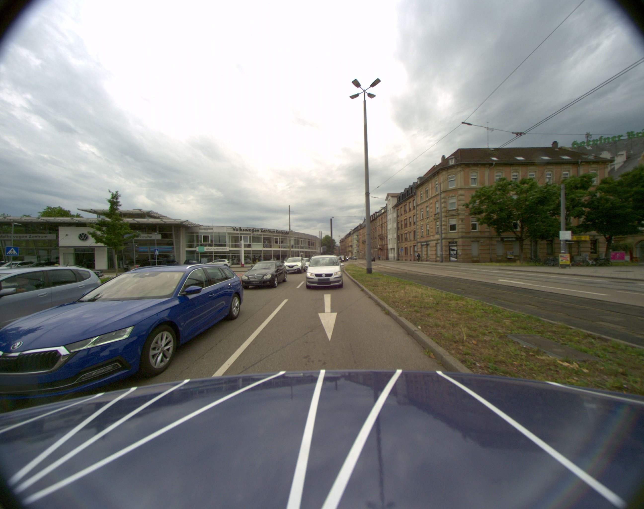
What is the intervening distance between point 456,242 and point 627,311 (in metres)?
32.5

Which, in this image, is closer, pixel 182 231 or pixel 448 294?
pixel 448 294

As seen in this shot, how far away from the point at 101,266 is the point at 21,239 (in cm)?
1012

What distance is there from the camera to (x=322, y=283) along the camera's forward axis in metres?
10.1

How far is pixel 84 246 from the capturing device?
32.1m

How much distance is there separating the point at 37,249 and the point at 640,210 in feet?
251

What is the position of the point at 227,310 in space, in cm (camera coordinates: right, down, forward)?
(-223, 124, 525)

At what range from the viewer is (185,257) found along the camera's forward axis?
38114 millimetres

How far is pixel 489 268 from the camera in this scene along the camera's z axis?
75.4 ft

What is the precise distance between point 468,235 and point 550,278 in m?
23.1

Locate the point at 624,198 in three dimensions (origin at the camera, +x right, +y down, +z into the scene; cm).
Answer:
(3578, -698, 2689)

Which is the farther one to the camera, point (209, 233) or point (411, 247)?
point (411, 247)

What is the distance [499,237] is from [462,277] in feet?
89.7

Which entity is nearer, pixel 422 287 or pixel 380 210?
pixel 422 287

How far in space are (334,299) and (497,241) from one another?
125ft

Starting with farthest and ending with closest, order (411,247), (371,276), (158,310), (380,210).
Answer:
(380,210)
(411,247)
(371,276)
(158,310)

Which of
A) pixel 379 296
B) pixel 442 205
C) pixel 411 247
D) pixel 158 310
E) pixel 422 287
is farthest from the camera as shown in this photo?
pixel 411 247

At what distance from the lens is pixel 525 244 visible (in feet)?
116

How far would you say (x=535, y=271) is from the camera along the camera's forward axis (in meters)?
18.5

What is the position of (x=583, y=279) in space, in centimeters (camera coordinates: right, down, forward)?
(1521, 133, 1321)

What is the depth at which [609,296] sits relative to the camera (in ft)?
26.7

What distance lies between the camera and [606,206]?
25937 millimetres

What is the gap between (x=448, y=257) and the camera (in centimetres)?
3638
